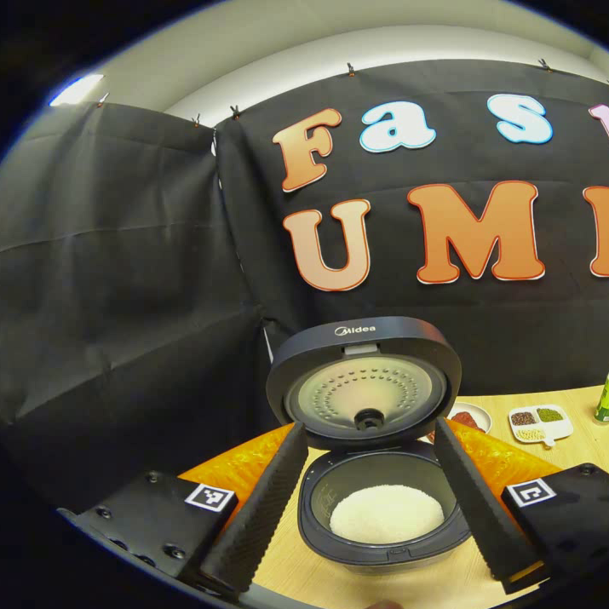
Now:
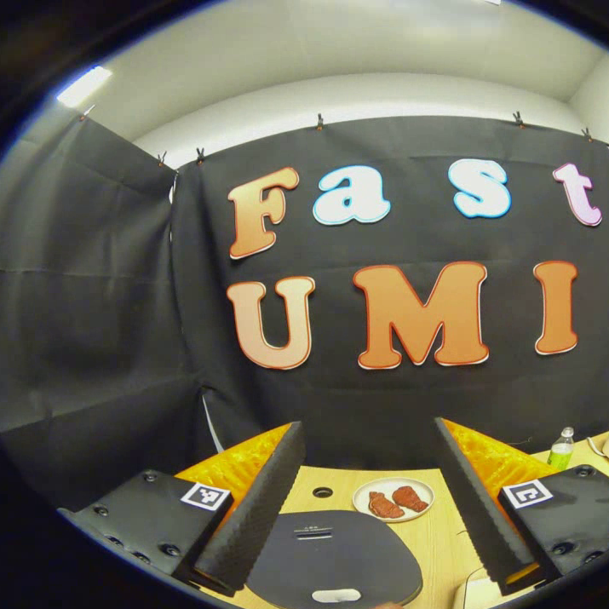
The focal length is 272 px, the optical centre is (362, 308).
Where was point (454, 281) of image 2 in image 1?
[506, 198]
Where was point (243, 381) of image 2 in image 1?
[302, 309]
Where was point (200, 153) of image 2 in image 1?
[235, 110]
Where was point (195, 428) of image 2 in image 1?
[257, 360]
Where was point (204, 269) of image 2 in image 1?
[257, 207]
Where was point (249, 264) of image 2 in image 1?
[302, 195]
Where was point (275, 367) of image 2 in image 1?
[335, 289]
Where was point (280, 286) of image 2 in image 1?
[336, 210]
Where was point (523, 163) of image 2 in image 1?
[558, 99]
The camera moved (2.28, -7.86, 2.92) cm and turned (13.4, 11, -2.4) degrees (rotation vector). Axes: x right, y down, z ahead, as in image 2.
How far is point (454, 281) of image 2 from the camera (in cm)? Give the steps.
Same point in image 1: (506, 198)
Lens distortion: too large to triangulate
Estimated depth ≈ 68.3 cm
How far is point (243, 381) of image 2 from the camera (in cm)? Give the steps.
Same point in image 1: (302, 309)
Lens distortion: too large to triangulate
Estimated depth ≈ 90.6 cm
